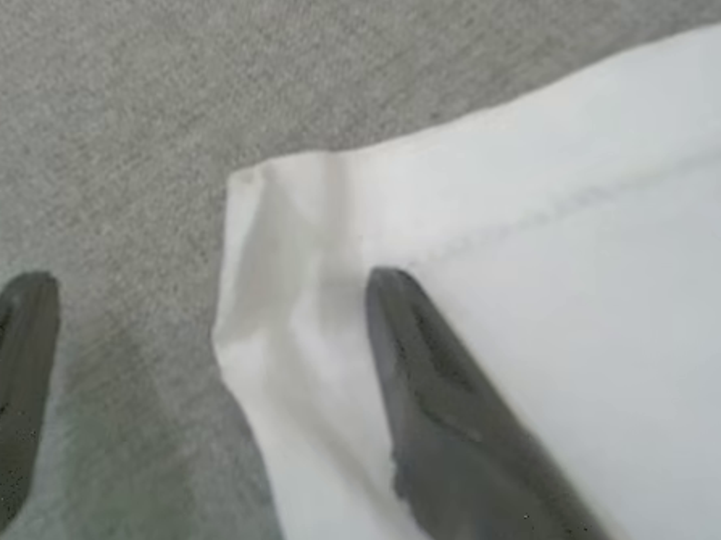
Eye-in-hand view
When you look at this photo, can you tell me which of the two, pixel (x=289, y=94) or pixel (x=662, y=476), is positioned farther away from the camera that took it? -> pixel (x=289, y=94)
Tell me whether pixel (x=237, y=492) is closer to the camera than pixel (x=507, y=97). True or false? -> true
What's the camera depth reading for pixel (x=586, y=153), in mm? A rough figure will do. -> 112 mm
